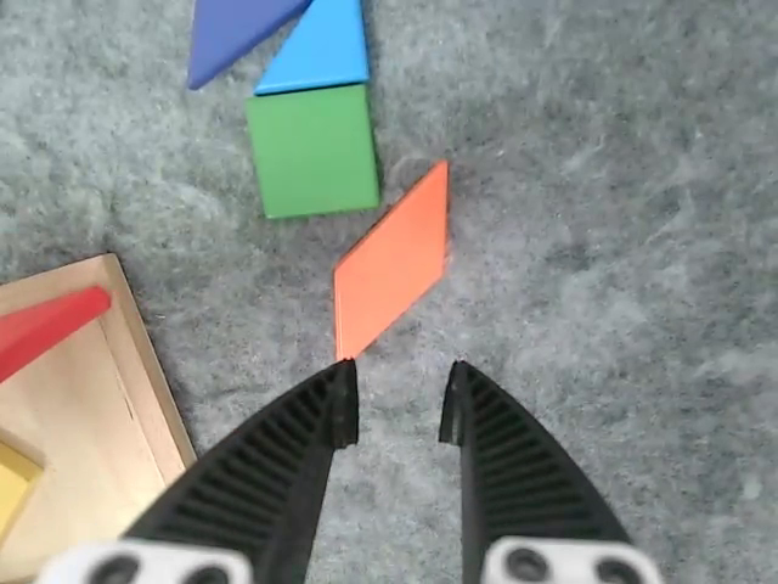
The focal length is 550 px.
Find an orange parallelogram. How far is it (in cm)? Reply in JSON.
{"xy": [393, 259], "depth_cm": 17.2}
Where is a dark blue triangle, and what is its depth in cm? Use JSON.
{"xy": [232, 31], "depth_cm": 15.9}
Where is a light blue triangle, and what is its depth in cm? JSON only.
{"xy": [321, 50], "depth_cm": 15.9}
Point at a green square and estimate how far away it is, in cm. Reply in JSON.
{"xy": [314, 151], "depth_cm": 16.5}
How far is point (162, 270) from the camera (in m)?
0.185
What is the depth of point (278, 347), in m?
0.190
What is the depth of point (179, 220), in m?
0.181
